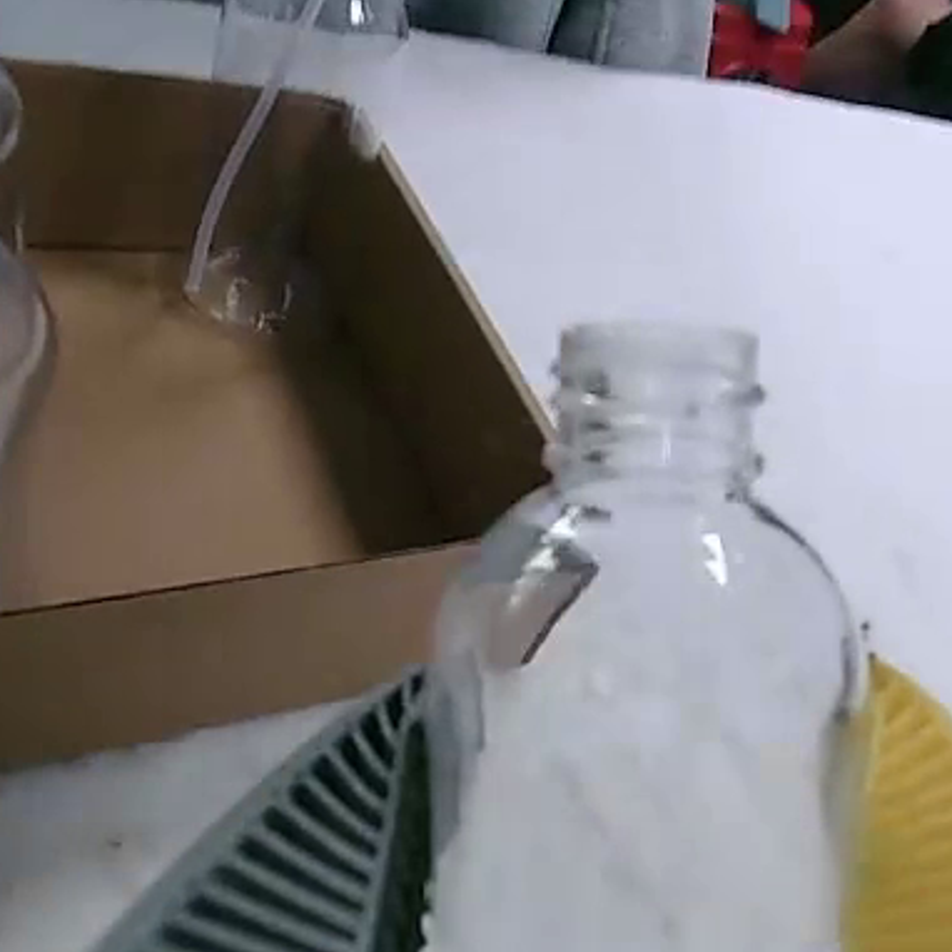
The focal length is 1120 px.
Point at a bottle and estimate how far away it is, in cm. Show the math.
Position in the image: (646, 654)
Endpoints: (427, 712), (846, 716)
Apparent size = sqrt((846 - 427)^2 + (716 - 712)^2) = 419 px
Physical size: about 4.0 cm
Depth = focal length * physical size / apparent size = 1120 * 4.0 / 419 = 10.7 cm
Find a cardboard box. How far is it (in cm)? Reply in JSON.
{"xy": [233, 514], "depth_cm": 30.2}
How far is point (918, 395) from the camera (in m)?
0.463
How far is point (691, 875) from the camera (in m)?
0.096
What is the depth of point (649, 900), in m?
0.097
